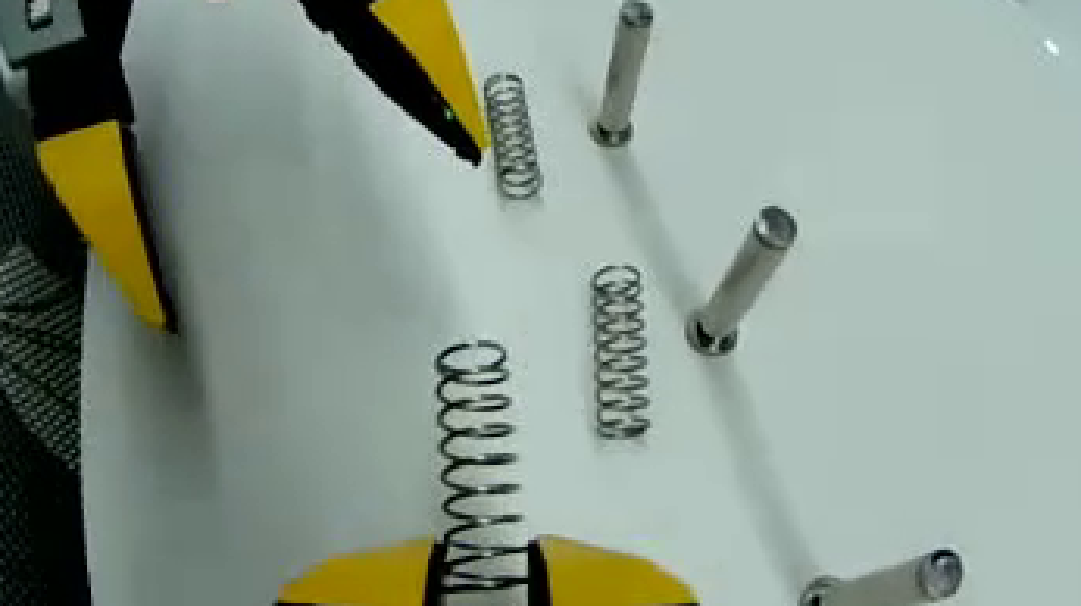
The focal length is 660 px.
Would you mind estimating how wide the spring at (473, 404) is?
0.8 in

